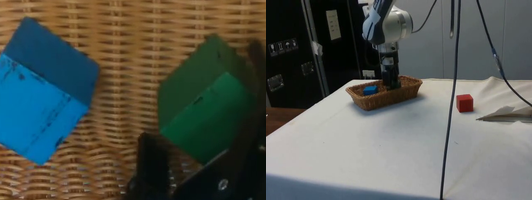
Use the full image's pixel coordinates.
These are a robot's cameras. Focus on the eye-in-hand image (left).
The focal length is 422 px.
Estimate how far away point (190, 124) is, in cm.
22.6
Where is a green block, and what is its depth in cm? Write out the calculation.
Position in the image: (201, 110)
Edge pixels: (171, 142), (243, 60)
Apparent size = sqrt((243 - 171)^2 + (142 - 60)^2) = 109 px
True size ≈ 6.2 cm
Depth = focal length * true size / apparent size = 422 * 6.2 / 109 = 24.0 cm
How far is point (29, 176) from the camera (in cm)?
29.2
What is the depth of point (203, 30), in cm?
24.9
